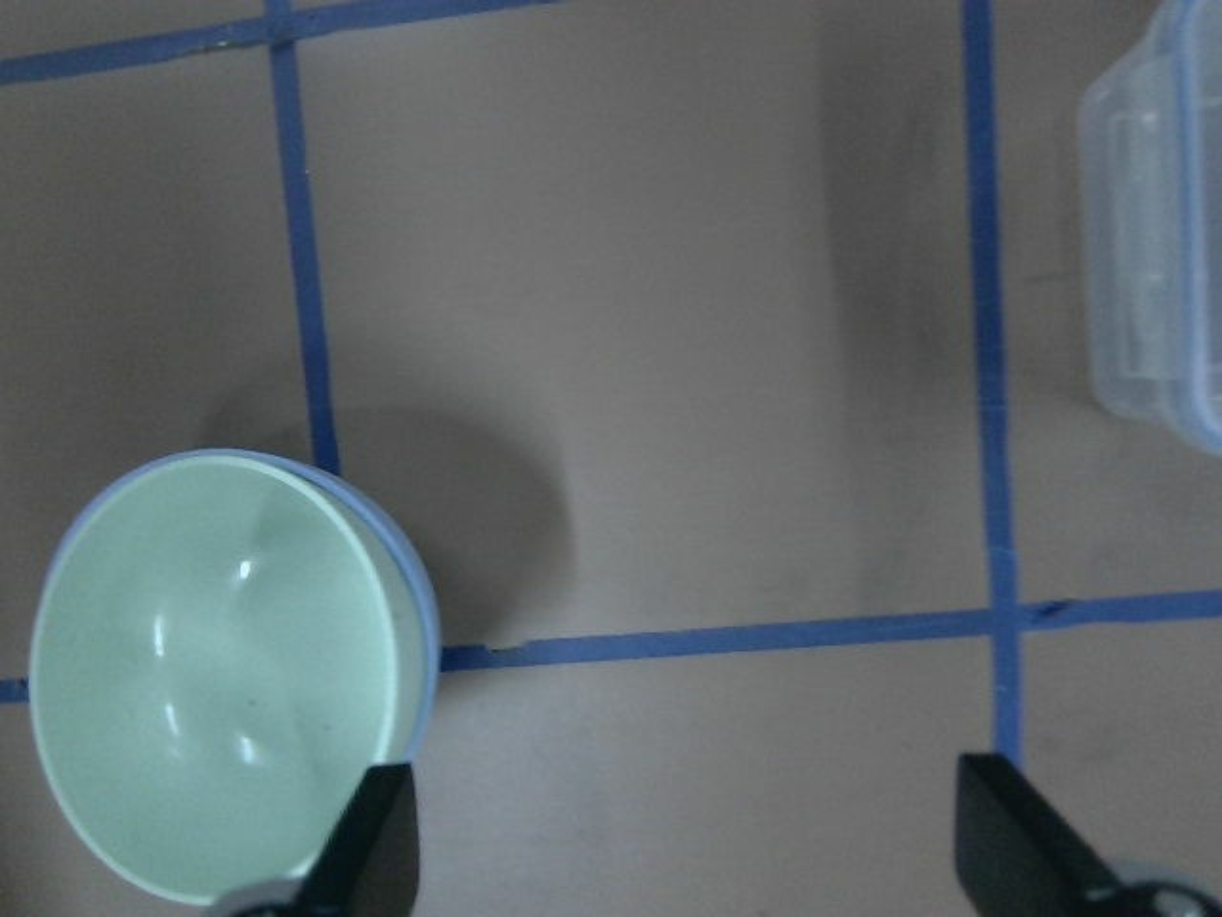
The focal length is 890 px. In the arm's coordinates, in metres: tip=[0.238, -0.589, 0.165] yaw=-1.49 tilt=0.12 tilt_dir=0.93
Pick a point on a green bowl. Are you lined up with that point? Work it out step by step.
Green bowl: at (231, 660)
Going straight down, the gripper lands at: (691, 600)
Error right in the image ≈ -0.174 m
Error up in the image ≈ -0.020 m
Image right, in the arm's axes = (cos(yaw), sin(yaw)) = (cos(-1.49), sin(-1.49)) = (0.081, -0.997)
Image up, in the arm's axes = (-sin(yaw), cos(yaw)) = (0.997, 0.081)
Move = error right × image right + error up × image up = -0.174 × (0.081, -0.997) + (-0.020) × (0.997, 0.081) = (-0.034, 0.172) m
New position = tip + move = (0.238, -0.589) + (-0.034, 0.172) = (0.204, -0.417) m
Length of the move = √((-0.034)² + 0.172²) = 0.175 m
Lined up (within 0.02 m)? 0.175 ≥ 0.02, so no
